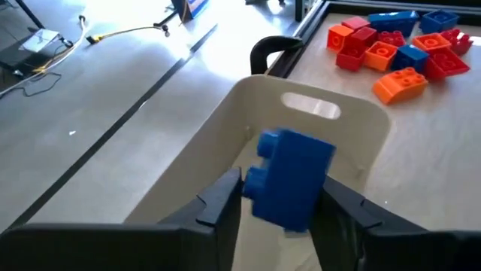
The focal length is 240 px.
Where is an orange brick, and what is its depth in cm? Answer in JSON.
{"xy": [401, 85], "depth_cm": 28.4}
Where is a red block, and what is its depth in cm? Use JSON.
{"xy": [445, 64], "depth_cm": 30.0}
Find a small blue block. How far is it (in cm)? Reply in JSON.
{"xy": [411, 56], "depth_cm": 30.0}
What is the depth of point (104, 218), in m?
1.175
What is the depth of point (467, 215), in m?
0.209
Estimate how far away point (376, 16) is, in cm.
36.5
